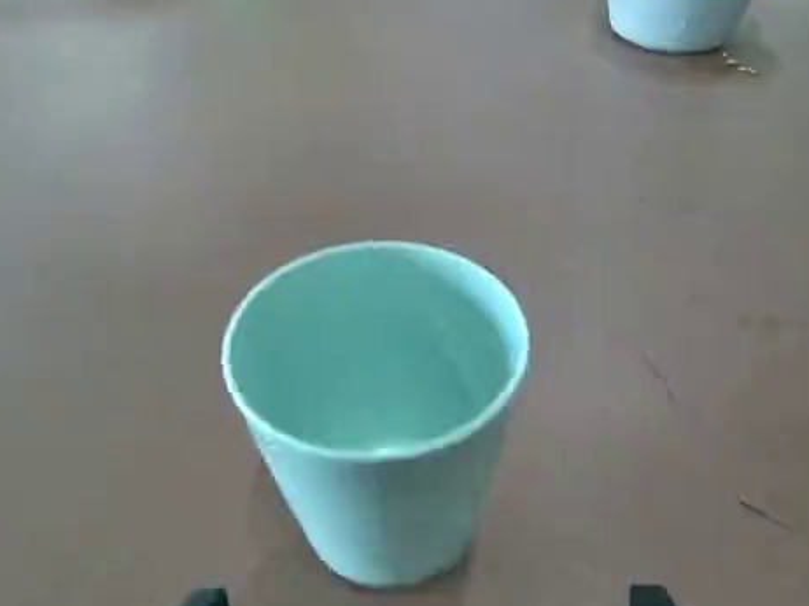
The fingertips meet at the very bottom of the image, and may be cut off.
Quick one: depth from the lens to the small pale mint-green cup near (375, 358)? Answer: roughly 22.1 centimeters
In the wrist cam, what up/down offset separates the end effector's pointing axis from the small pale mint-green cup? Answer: up: 4.5 centimeters
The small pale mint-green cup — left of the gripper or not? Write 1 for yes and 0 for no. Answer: 1
